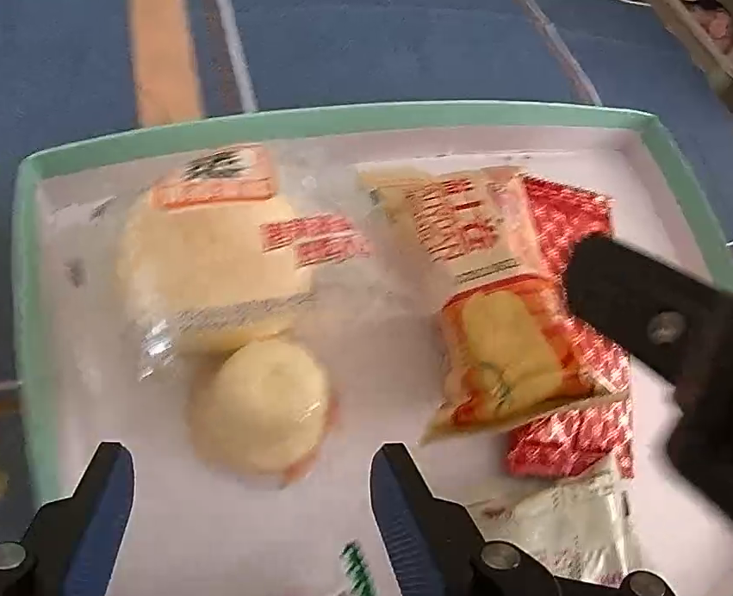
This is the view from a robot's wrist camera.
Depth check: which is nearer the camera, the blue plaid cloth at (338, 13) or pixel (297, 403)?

Pixel (297, 403).

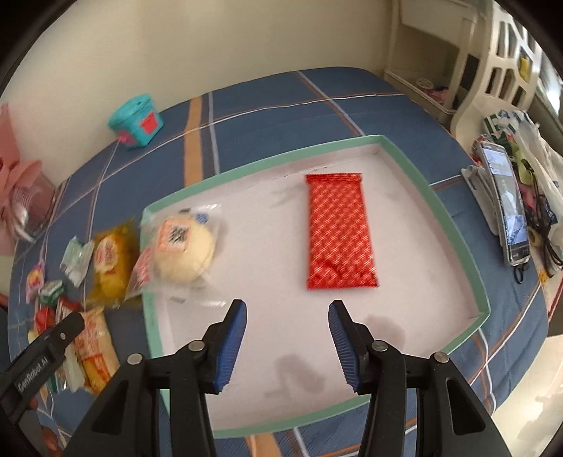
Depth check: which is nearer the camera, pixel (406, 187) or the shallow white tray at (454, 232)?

The shallow white tray at (454, 232).

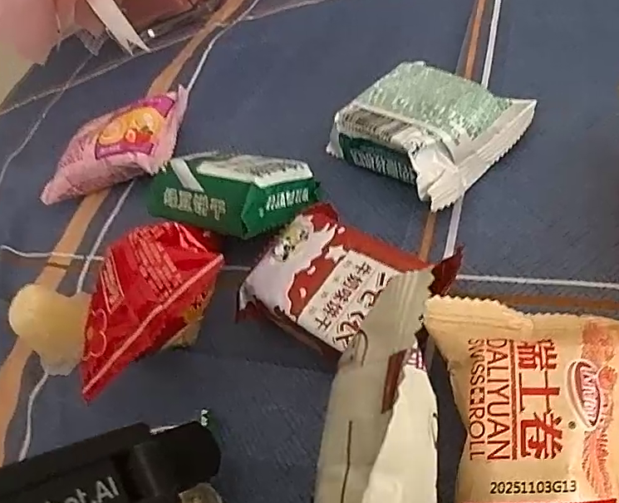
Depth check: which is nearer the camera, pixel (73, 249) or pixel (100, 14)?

Pixel (73, 249).

